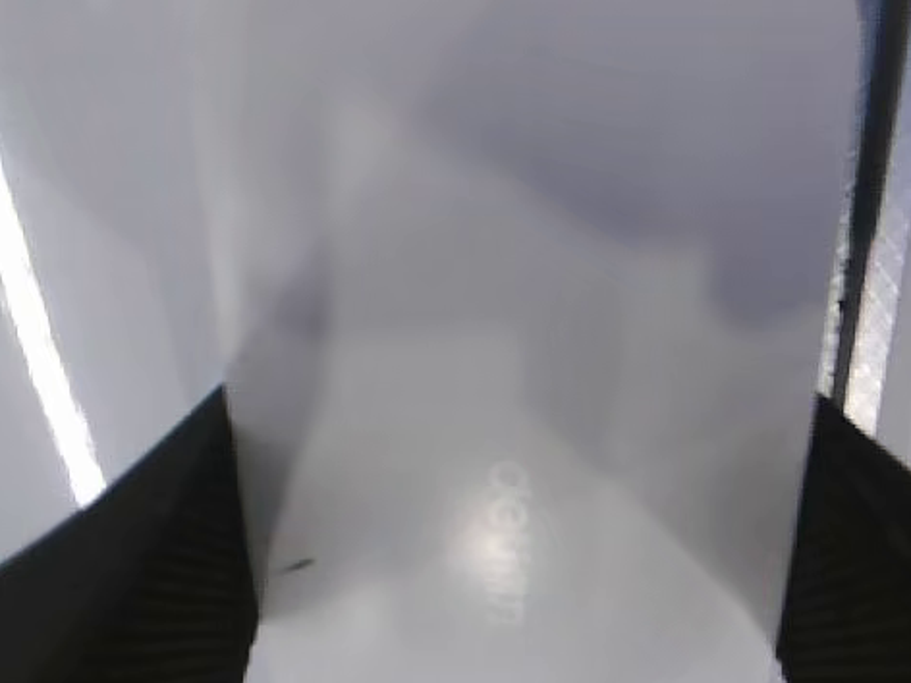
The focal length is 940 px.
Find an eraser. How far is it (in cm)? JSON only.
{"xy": [525, 290], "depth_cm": 9.2}
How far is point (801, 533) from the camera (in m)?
0.099
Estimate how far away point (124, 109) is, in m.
0.134
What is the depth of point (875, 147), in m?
0.131
